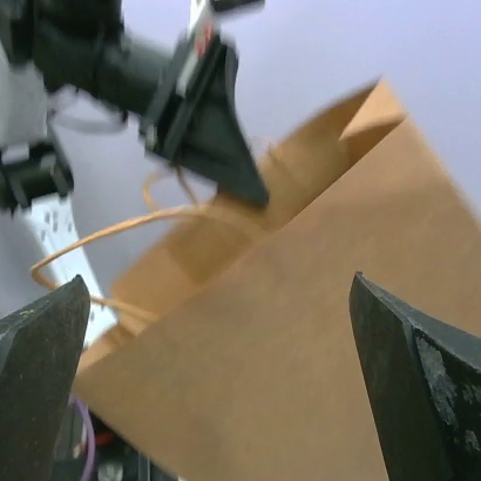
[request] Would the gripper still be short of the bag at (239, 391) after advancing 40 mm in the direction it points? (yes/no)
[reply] no
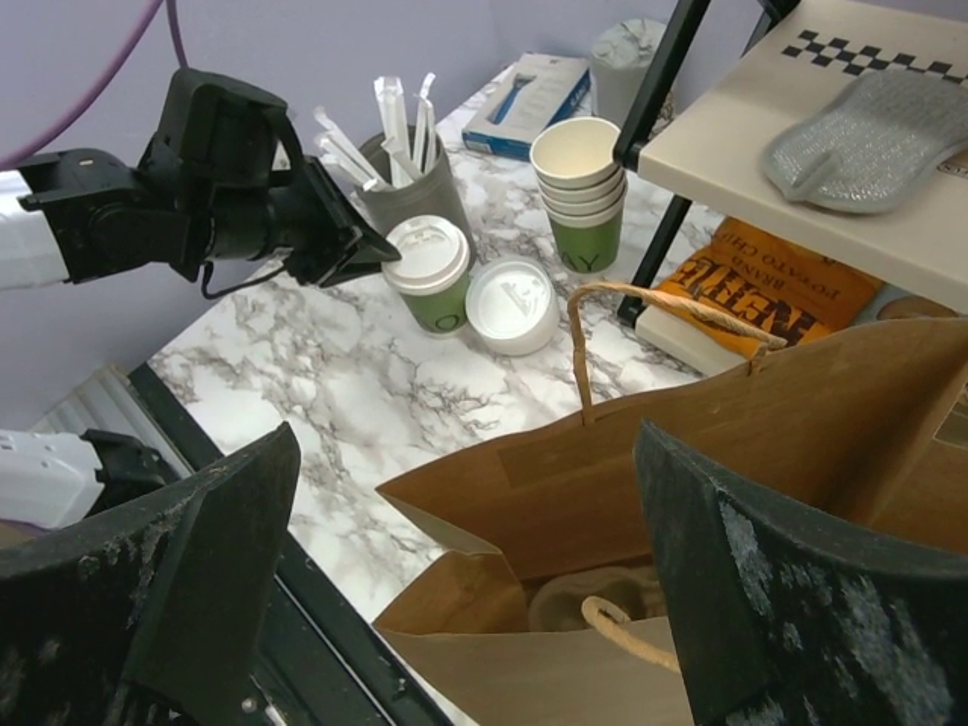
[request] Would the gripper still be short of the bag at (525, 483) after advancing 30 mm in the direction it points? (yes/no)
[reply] yes
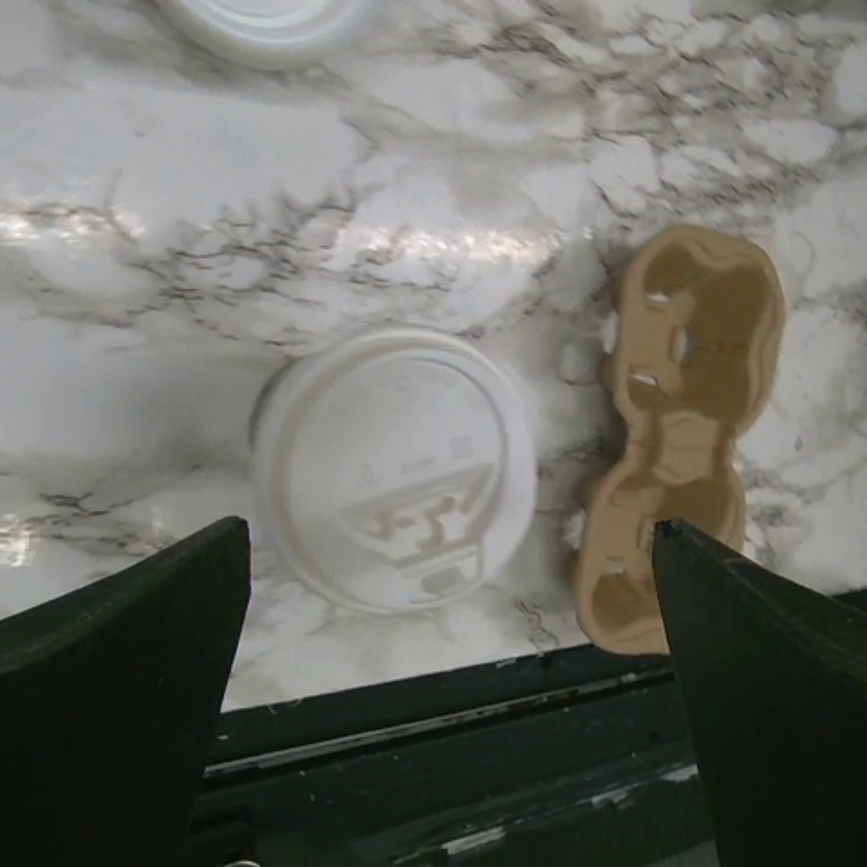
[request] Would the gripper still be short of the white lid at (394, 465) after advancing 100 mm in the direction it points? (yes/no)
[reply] no
